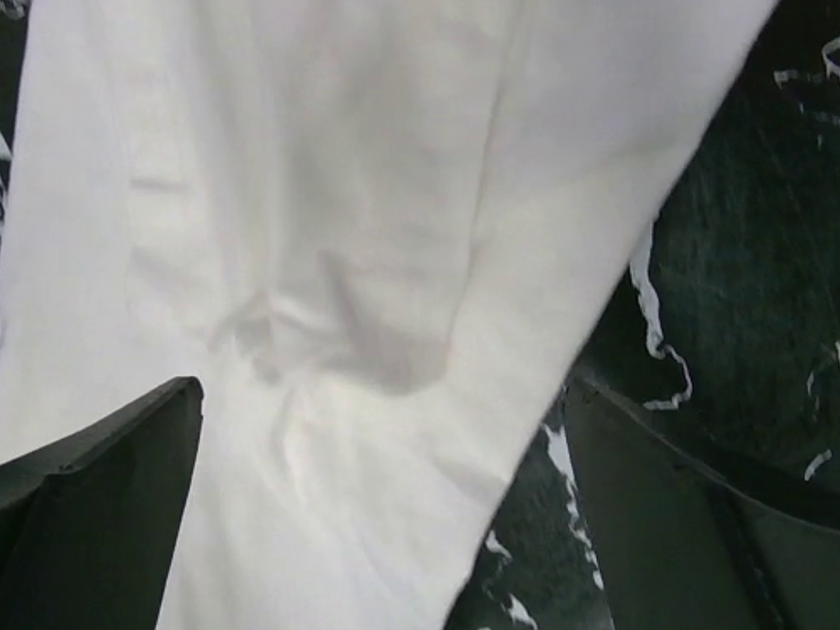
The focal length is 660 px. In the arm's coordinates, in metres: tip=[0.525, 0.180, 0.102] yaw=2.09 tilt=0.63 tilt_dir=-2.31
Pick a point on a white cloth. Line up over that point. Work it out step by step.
White cloth: pixel (348, 152)
Spot straight below the gripper: (438, 299)
Gap right in the picture ≈ -0.031 m
Gap up in the picture ≈ 0.051 m
Picture right, in the arm's axes = (cos(yaw), sin(yaw)) = (cos(2.09), sin(2.09)) = (-0.496, 0.868)
Picture up, in the arm's axes = (-sin(yaw), cos(yaw)) = (-0.868, -0.496)
Move = gap right × picture right + gap up × picture up = -0.031 × (-0.496, 0.868) + 0.051 × (-0.868, -0.496) = (-0.029, -0.052) m
Goal = tip + move = (0.525, 0.180) + (-0.029, -0.052) = (0.496, 0.128) m
Distance to move = √((-0.029)² + (-0.052)²) = 0.060 m
Lined up before moving (within 0.02 m)? 0.060 ≥ 0.02, so no
